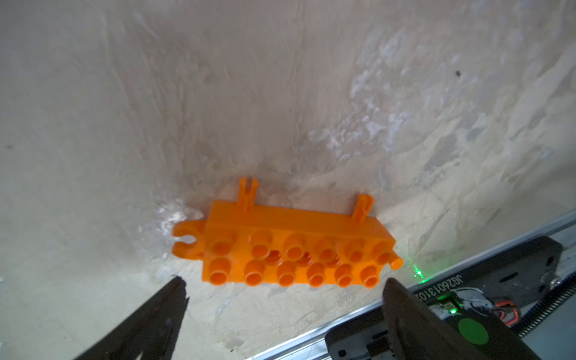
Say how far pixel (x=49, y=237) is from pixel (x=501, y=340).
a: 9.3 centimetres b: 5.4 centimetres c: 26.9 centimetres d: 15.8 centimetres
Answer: c
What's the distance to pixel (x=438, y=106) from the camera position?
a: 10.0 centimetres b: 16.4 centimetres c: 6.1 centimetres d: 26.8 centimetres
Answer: a
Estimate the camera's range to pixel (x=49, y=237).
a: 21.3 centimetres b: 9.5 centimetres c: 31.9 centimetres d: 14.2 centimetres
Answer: b
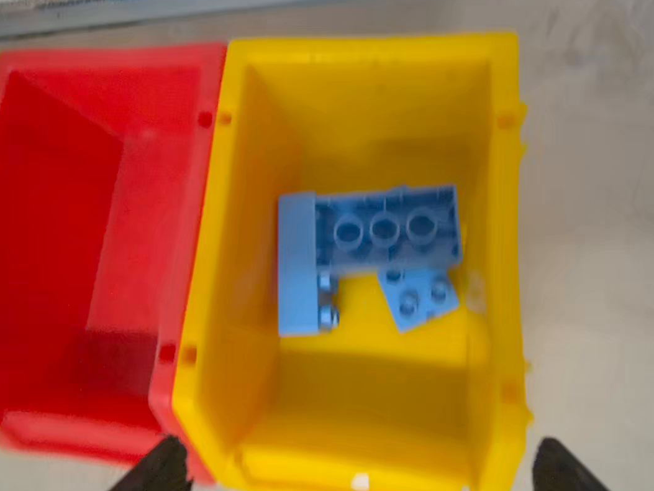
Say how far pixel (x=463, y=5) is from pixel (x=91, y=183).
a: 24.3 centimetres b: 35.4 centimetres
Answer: a
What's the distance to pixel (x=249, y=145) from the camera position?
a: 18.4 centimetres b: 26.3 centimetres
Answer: a
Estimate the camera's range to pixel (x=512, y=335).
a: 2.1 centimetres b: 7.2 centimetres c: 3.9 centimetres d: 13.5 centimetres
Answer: d
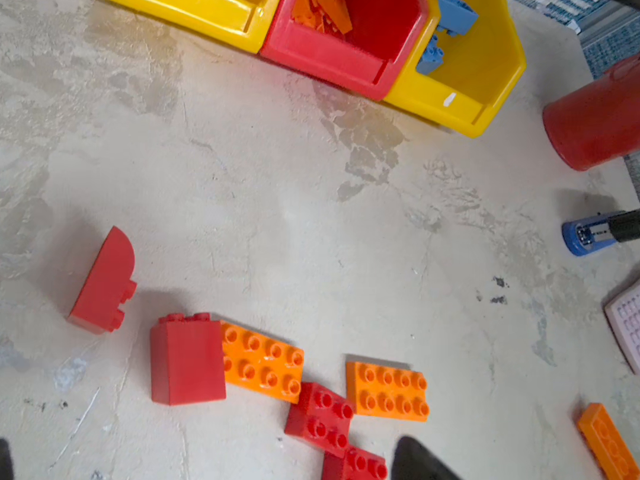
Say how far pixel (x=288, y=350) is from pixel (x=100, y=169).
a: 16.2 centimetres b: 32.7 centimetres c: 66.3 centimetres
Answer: a
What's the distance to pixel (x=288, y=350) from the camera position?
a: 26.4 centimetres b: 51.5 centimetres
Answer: a
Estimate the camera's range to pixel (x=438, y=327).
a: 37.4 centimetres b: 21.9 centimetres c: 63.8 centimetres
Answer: a
